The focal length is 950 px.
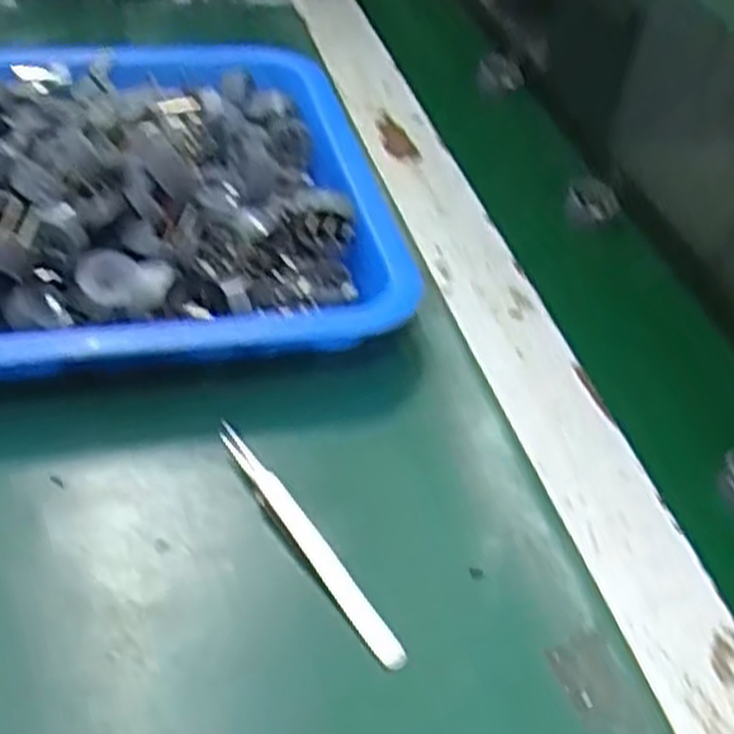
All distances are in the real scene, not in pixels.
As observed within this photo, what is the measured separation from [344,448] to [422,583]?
0.226 ft

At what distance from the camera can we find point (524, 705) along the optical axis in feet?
0.981

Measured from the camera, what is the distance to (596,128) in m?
1.334

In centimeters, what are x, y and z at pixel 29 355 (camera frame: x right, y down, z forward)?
(-12.9, -0.4, 36.0)

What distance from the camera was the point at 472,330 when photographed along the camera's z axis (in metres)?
0.449

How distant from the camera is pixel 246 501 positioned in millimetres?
355

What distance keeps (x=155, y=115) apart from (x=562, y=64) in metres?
0.951

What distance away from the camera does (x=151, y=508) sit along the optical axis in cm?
34.8

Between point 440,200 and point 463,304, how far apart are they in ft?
0.271

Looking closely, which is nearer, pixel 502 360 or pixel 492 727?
pixel 492 727

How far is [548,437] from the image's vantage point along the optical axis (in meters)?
0.393

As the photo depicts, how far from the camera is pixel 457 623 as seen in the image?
325 mm

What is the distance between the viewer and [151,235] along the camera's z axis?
0.406m

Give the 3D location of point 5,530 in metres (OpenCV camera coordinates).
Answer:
(-0.129, 0.059, 0.335)

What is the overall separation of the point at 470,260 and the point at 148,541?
0.755ft

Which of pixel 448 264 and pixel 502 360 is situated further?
pixel 448 264

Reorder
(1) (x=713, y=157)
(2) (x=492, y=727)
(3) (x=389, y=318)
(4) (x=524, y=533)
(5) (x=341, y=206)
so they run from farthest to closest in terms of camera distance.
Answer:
1. (1) (x=713, y=157)
2. (5) (x=341, y=206)
3. (3) (x=389, y=318)
4. (4) (x=524, y=533)
5. (2) (x=492, y=727)

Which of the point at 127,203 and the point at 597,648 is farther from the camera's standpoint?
the point at 127,203

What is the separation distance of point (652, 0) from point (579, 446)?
90.5cm

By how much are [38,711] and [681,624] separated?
219 mm

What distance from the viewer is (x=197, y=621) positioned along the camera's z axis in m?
0.316

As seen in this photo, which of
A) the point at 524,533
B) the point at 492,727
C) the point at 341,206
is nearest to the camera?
the point at 492,727

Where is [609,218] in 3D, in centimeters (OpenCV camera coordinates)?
(13.8, -8.5, 54.8)
